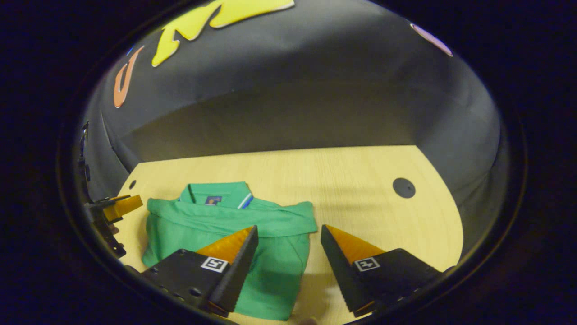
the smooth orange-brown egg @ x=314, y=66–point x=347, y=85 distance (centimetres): Not in this picture.
table (x, y): x=360, y=171
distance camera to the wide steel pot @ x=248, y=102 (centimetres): No wide steel pot in this image.
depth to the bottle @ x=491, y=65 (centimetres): Not in frame.
